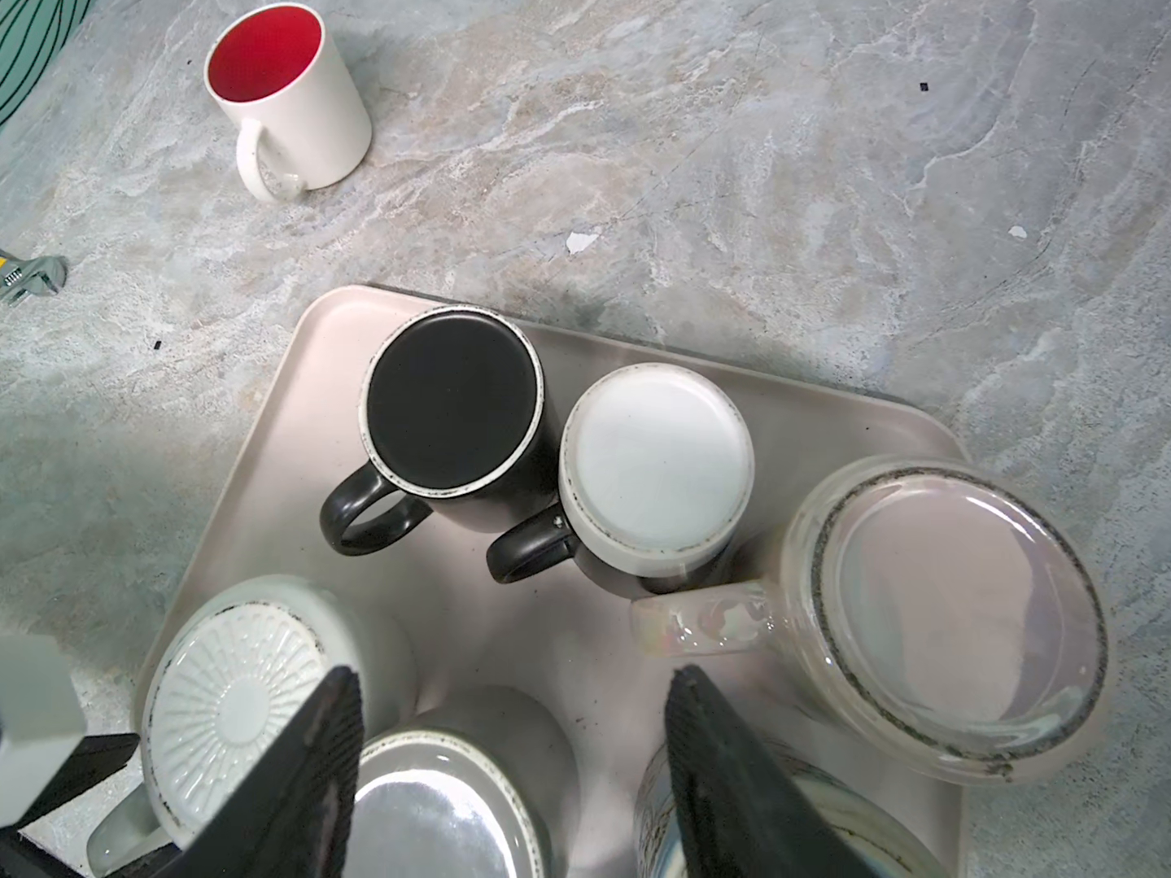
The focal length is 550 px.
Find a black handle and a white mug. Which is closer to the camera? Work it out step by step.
Black handle: at (366, 486), depth ≈ 23.4 cm
White mug: at (273, 38), depth ≈ 37.7 cm
Compare the depths: 23.4 < 37.7
Closer: black handle
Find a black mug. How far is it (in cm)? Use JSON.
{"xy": [452, 398], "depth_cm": 22.7}
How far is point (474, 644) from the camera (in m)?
0.281
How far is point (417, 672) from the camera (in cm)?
28.0
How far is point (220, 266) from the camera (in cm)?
40.4
